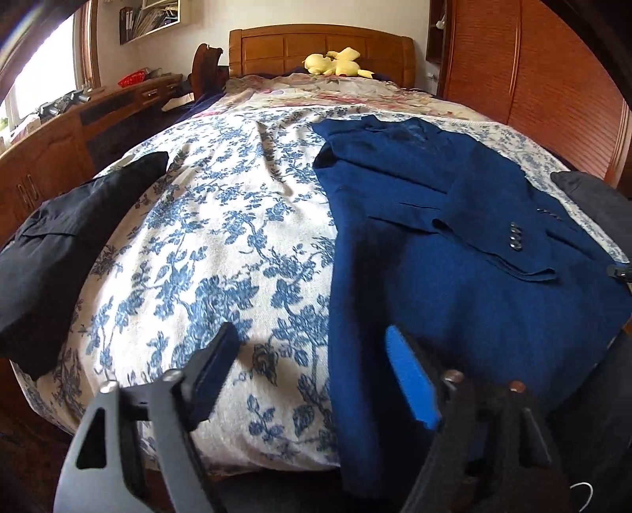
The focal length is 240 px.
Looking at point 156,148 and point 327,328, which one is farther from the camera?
point 156,148

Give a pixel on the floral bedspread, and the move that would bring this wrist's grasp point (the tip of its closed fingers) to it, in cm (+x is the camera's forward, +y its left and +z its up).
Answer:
(221,221), offset (9.1, 8.9, 7.4)

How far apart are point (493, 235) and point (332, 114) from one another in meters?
0.553

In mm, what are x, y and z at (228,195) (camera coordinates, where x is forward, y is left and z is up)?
(270, 102, 79)

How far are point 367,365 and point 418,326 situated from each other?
1.60 inches

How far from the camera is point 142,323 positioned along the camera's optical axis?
12.8cm

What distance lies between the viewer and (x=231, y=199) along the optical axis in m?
0.264

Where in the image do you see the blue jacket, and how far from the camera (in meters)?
(454, 237), 0.185 meters

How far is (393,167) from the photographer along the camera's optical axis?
0.957 ft

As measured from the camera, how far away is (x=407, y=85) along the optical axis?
1.475 metres

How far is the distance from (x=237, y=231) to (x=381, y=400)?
173 millimetres

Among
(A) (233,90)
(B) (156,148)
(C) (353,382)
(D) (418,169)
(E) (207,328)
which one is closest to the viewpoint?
(C) (353,382)

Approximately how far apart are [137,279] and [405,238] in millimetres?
216

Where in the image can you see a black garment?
[59,245]

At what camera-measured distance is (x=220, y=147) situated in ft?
1.286

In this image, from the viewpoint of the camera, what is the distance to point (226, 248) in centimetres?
18.3

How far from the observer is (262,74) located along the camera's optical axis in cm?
129.0

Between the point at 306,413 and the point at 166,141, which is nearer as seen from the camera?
the point at 306,413

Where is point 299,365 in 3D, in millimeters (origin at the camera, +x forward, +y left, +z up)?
(112, 7, -51)

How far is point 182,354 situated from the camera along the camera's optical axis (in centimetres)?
11.5
